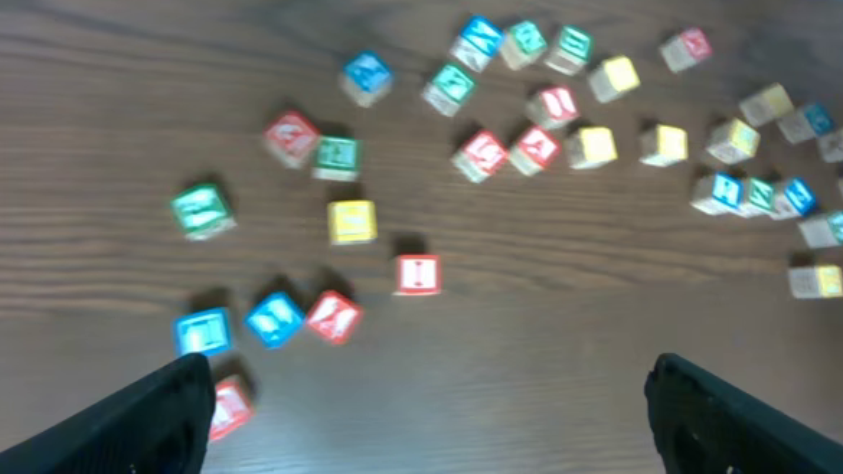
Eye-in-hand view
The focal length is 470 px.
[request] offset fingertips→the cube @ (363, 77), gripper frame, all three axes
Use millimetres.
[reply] Left 52 mm, then up 4 mm, then forward 329 mm.
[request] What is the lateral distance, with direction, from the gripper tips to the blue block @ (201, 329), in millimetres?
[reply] Left 157 mm.
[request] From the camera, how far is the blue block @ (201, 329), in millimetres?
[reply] Approx. 324 mm.
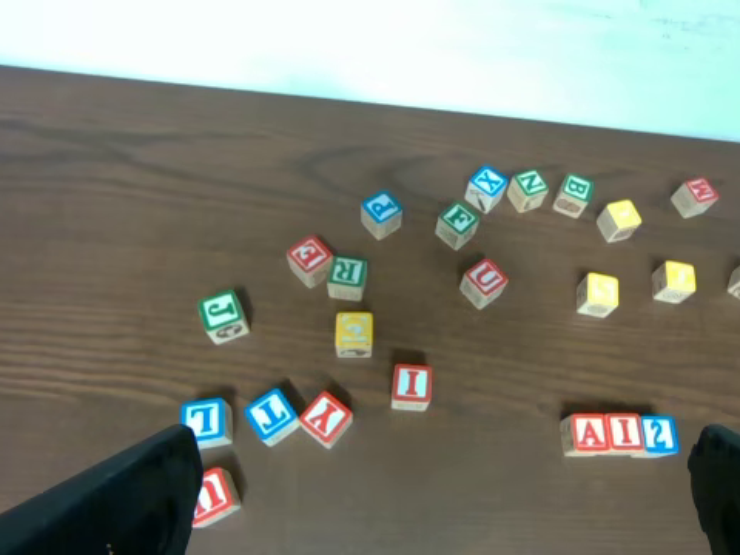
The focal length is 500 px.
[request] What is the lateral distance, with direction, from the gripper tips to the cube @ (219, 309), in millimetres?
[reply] Left 183 mm.
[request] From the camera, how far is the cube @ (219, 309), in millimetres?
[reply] Approx. 412 mm.
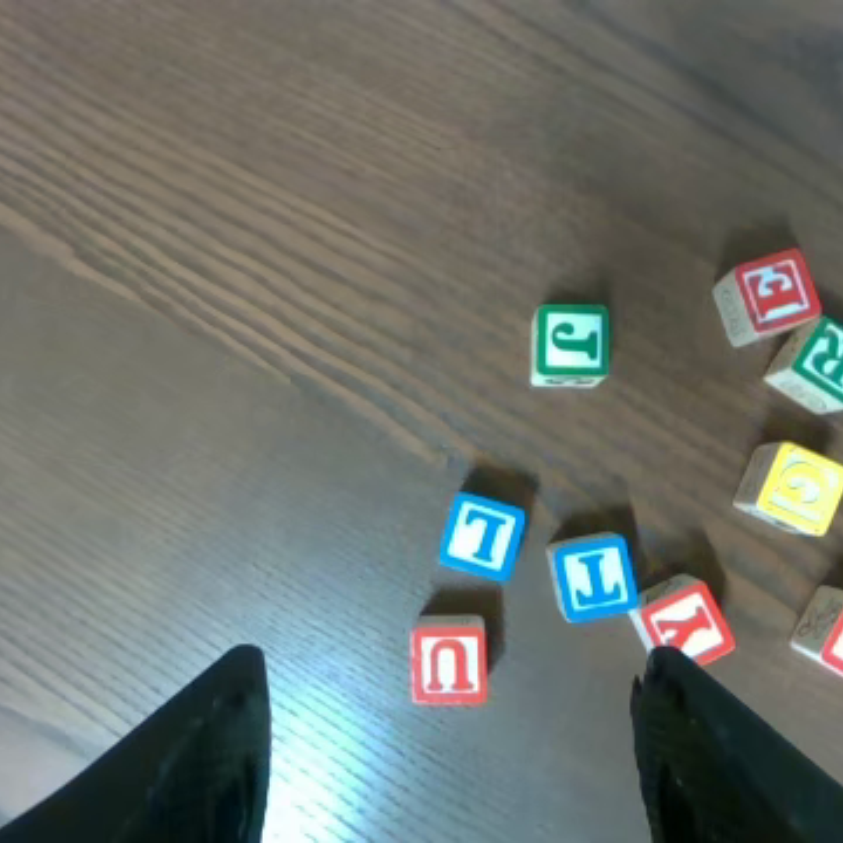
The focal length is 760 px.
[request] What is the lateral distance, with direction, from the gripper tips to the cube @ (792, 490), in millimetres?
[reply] Right 142 mm.
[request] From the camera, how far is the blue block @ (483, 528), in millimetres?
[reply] Approx. 312 mm.
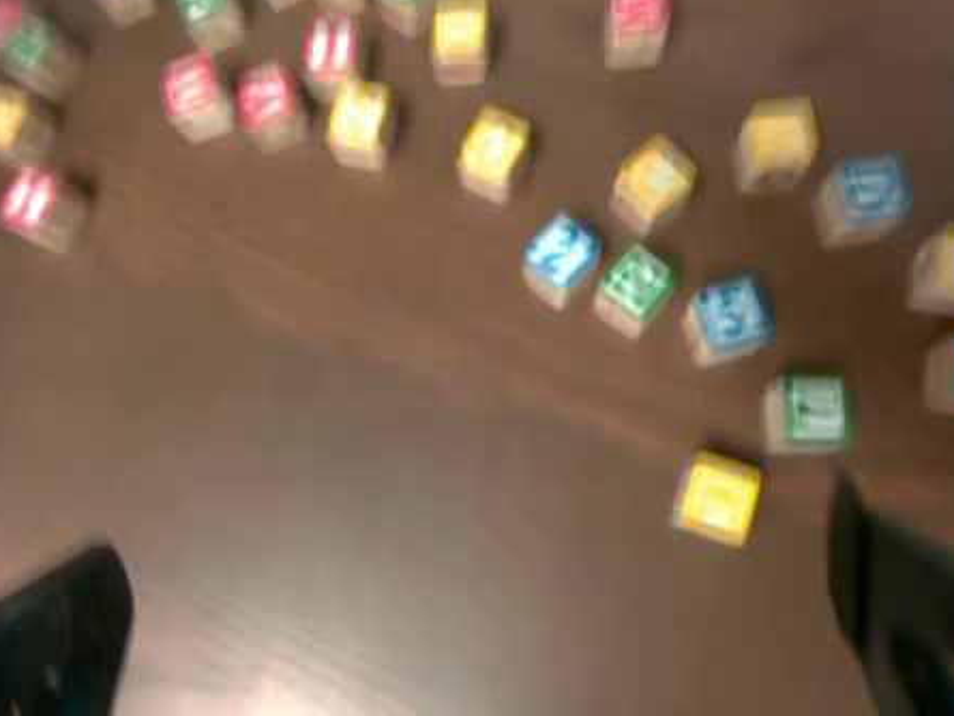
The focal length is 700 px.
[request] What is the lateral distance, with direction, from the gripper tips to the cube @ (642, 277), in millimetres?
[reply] Right 93 mm.
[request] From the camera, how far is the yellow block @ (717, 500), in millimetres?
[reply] Approx. 330 mm.
